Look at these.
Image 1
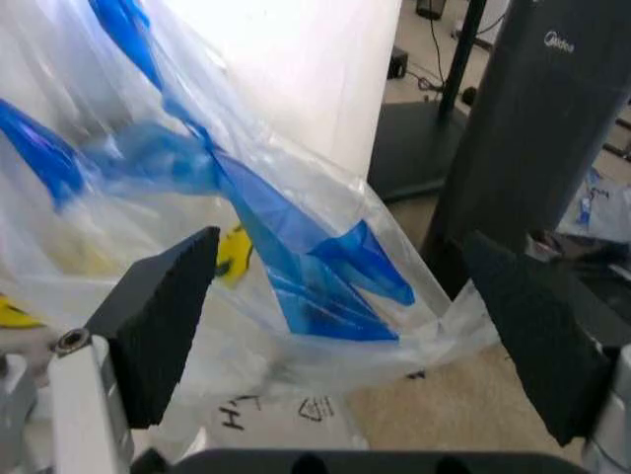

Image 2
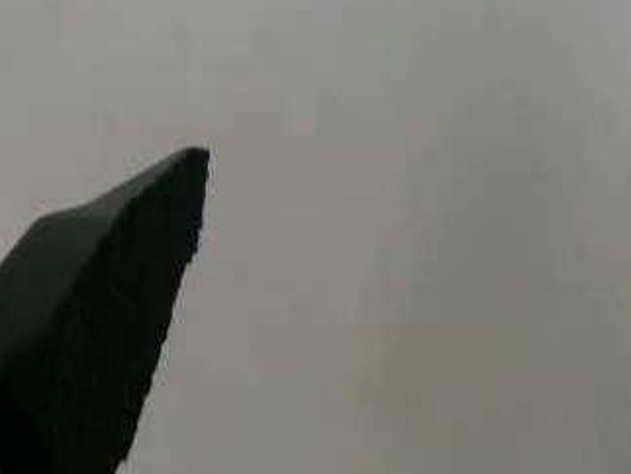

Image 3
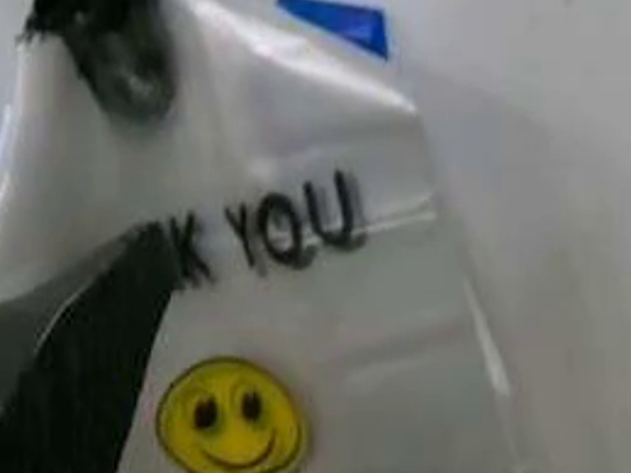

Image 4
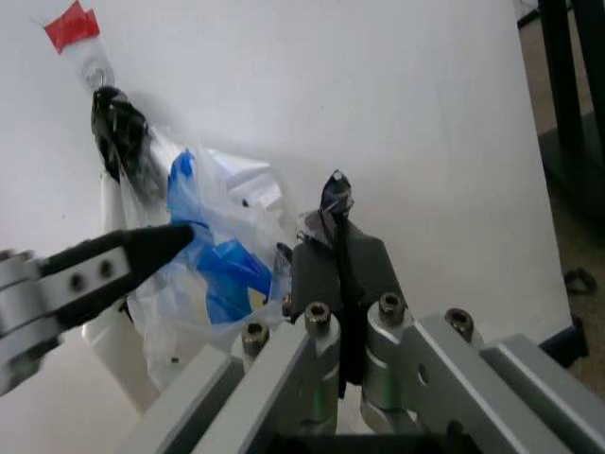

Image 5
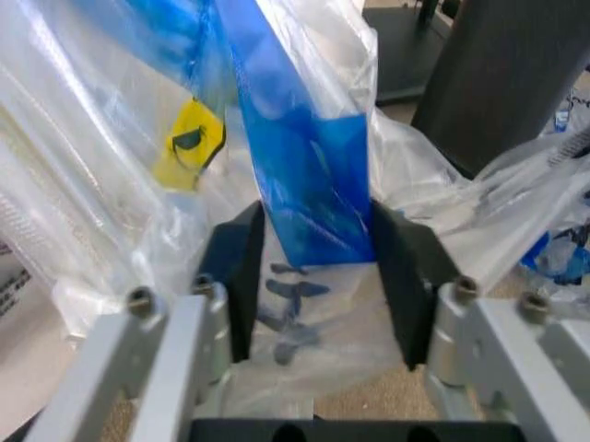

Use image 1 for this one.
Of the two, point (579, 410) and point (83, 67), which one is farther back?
point (83, 67)
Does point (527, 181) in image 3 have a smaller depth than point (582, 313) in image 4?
yes
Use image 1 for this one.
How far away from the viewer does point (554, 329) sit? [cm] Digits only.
8
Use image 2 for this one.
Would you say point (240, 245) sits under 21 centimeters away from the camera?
no
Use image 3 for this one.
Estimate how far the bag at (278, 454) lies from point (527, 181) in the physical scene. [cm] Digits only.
19
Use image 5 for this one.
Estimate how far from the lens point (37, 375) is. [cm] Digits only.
33
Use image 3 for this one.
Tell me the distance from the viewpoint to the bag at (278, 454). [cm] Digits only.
47
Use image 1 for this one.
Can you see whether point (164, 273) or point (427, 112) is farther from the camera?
point (427, 112)
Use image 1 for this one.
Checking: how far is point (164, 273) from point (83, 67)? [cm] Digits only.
18
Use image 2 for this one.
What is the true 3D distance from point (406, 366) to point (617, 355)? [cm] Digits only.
16
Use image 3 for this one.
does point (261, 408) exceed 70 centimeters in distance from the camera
no
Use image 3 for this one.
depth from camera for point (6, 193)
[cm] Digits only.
44
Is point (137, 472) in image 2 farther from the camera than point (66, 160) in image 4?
yes
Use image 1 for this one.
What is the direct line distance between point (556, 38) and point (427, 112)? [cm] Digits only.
87
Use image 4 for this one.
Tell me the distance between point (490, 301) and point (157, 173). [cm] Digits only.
52
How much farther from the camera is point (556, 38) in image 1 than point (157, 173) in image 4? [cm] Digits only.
9
